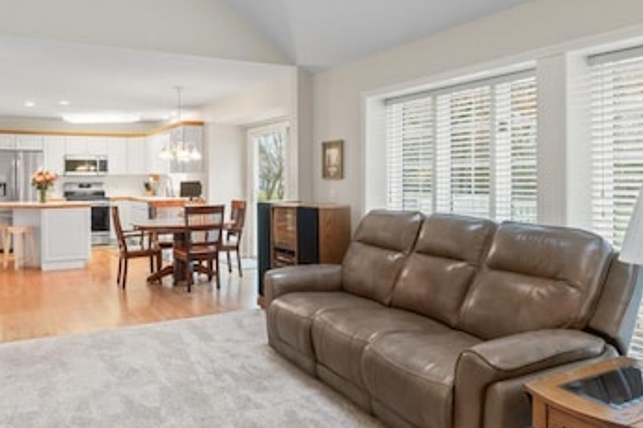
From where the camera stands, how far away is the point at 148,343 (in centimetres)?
411

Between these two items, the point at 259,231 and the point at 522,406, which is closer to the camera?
the point at 522,406

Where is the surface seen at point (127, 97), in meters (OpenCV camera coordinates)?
(-2.75, -1.66, 7.49)

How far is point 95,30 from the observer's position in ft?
14.5

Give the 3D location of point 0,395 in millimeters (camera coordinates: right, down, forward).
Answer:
(-1858, 1041, 3176)

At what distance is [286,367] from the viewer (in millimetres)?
3610

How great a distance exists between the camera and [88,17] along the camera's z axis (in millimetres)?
4395

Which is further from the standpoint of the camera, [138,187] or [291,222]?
[138,187]

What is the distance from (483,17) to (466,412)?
266 centimetres

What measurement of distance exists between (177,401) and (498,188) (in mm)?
2527

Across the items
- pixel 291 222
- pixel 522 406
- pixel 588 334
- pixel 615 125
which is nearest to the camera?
pixel 522 406

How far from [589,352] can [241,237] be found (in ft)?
18.3

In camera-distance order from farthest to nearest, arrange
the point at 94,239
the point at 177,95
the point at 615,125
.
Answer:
the point at 94,239 → the point at 177,95 → the point at 615,125

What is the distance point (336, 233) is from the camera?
16.4ft

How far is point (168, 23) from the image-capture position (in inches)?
187

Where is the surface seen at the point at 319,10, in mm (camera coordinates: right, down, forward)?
(-19, -1728, 4440)

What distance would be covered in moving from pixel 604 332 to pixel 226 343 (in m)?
2.60

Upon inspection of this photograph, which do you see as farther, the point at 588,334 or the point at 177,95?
the point at 177,95

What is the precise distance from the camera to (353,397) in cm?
298

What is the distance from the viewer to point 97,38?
4.45 m

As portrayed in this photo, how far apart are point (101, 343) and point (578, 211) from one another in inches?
136

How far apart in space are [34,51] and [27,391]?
9.64ft

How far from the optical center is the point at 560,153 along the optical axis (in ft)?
10.7
